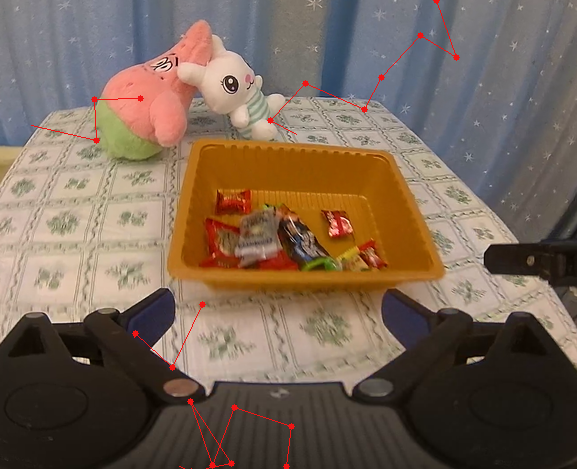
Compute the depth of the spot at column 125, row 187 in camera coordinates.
427 mm.

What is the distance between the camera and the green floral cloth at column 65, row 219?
367 mm.

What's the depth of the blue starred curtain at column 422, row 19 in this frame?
651 mm.

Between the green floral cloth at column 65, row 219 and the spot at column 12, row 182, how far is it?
168 mm.

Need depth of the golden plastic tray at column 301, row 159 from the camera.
430 mm.

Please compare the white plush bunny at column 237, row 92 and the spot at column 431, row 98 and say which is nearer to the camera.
The white plush bunny at column 237, row 92.

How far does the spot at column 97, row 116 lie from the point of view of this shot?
419 mm.

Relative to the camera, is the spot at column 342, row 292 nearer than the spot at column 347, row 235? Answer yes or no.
Yes.

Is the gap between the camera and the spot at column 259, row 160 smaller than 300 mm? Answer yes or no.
No.

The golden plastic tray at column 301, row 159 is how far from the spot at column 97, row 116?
315 mm.

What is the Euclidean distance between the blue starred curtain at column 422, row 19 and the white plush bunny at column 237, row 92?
551 mm.

